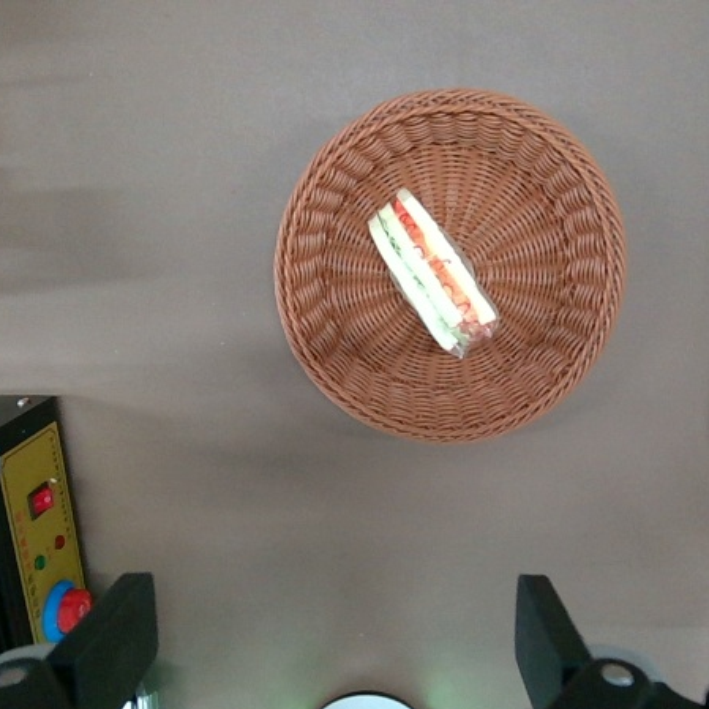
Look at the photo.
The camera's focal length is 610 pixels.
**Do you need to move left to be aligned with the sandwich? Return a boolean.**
False

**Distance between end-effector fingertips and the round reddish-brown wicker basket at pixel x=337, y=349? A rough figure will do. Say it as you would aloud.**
Four hundred twelve millimetres.

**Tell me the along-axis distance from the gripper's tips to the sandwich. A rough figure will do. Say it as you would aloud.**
Three hundred twenty-nine millimetres.

